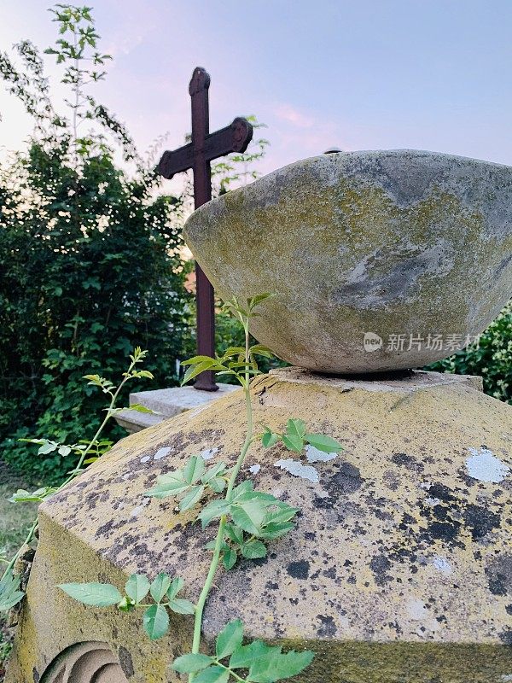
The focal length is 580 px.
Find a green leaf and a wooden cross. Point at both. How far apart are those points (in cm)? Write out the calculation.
Green leaf: pixel (92, 593), depth ~ 45.7 cm
Wooden cross: pixel (203, 195), depth ~ 193.4 cm
Offset across the image ~ 68.8 cm
Depth offset = 193.4 - 45.7 = 147.7 cm
Distance = sqrt(offset across the image**2 + depth offset**2) = sqrt(68.8**2 + 147.7**2) = 162.9 cm
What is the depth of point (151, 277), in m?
2.37
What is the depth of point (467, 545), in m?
0.49
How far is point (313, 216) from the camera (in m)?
0.59
